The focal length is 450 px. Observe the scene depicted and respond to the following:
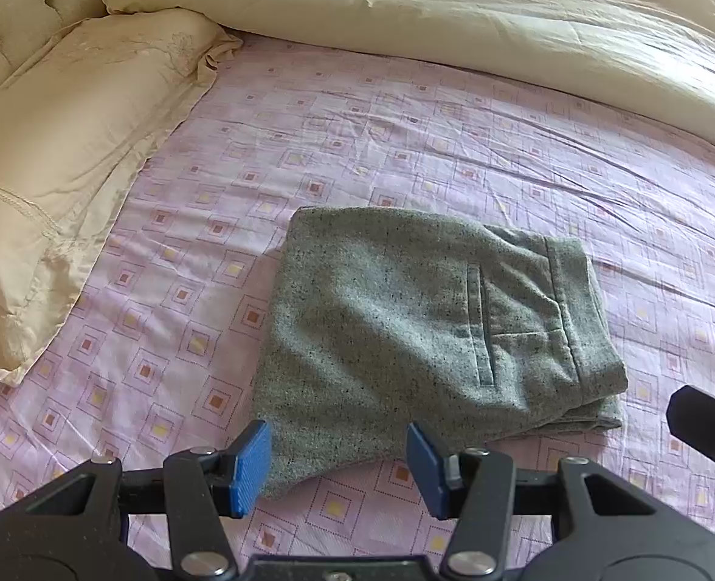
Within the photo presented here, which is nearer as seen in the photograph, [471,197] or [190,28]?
[471,197]

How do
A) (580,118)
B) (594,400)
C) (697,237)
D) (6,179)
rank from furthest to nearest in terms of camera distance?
(580,118) > (697,237) > (6,179) > (594,400)

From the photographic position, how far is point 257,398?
13.36 inches

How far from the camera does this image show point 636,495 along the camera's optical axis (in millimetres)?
75

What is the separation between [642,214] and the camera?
473mm

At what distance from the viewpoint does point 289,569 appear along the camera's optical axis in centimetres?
5.9

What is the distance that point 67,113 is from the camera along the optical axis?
485mm

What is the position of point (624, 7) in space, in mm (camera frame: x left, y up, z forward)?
(-579, 627, 727)

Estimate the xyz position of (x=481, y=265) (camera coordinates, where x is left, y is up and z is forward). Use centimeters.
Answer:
(-10.3, 2.2, 37.2)

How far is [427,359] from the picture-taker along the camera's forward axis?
0.325 m

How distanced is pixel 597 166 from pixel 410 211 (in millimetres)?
308

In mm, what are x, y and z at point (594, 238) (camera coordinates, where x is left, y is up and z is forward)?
(-256, 60, 450)

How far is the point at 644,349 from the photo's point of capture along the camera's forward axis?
377 mm

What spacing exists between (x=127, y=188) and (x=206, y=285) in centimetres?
21.5

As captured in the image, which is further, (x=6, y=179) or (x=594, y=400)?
(x=6, y=179)

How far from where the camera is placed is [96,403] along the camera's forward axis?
14.43 inches

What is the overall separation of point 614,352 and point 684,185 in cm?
38.2

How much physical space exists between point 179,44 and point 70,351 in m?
0.504

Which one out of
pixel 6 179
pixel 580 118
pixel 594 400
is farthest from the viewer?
pixel 580 118

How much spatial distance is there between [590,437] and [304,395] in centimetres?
23.6

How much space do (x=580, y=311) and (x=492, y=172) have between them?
220mm

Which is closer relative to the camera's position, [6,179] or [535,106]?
[6,179]

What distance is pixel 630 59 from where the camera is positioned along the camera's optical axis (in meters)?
0.582
